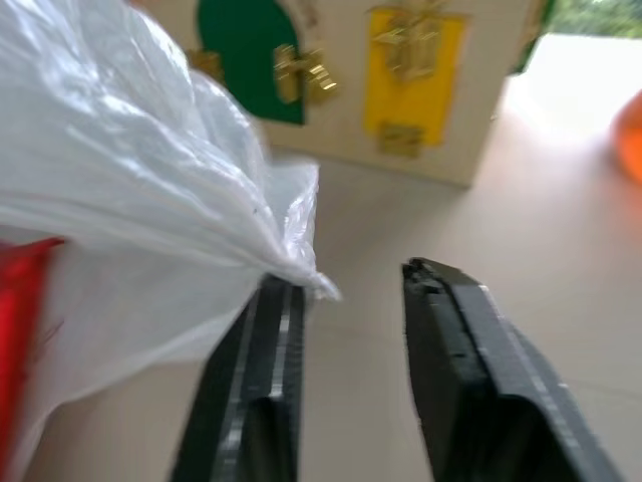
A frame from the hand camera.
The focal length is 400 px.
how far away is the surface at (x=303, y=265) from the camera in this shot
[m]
The depth is 0.083 m.
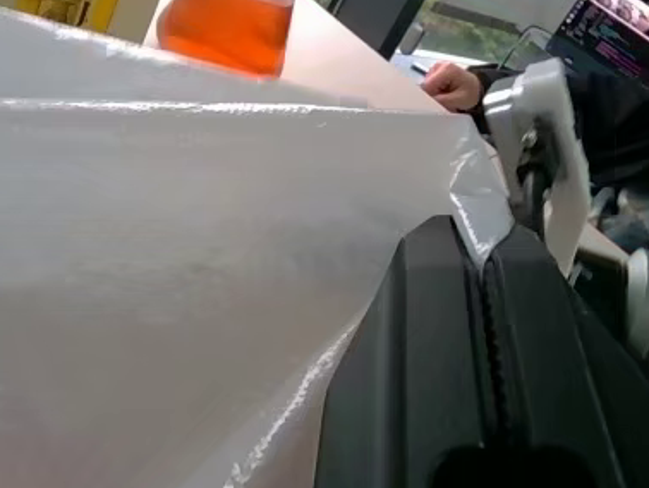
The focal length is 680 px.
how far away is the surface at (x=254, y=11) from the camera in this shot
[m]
The depth is 0.412 m.
